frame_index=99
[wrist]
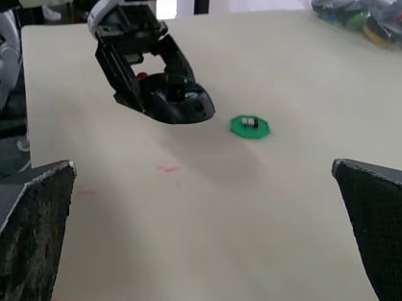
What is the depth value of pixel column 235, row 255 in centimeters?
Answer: 28.9
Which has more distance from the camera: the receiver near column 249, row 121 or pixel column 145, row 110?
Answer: receiver near column 249, row 121
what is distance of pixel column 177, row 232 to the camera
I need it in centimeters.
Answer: 30.4
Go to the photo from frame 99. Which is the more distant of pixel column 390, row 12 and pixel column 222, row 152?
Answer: pixel column 390, row 12
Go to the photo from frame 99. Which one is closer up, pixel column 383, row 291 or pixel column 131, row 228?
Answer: pixel column 383, row 291
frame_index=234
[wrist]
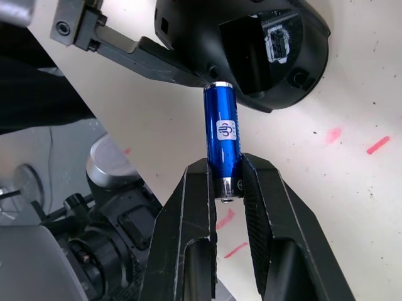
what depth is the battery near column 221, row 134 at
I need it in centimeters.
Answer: 9.4
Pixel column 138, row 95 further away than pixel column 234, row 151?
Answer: Yes
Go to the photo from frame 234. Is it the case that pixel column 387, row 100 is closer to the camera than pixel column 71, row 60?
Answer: Yes
